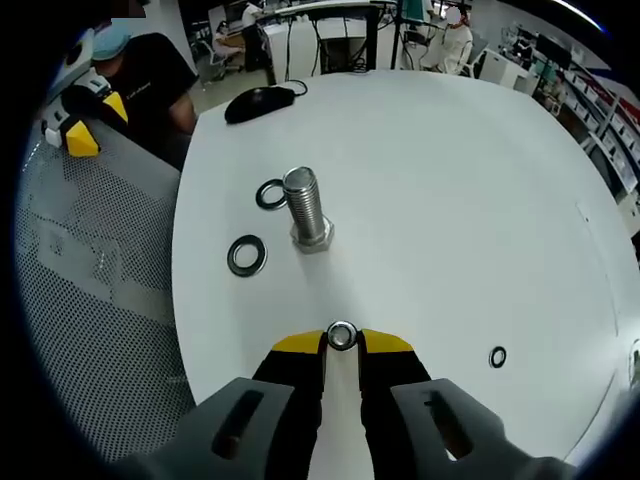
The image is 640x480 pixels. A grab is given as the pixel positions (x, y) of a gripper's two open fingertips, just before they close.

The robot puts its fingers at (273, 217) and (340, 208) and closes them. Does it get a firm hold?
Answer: Yes

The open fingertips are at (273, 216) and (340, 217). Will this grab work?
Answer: Yes

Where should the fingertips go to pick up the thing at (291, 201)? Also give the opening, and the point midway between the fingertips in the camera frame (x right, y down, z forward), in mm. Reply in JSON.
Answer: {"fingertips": [[268, 215], [346, 208]], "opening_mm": 51, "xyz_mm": [-16, -17, 132]}

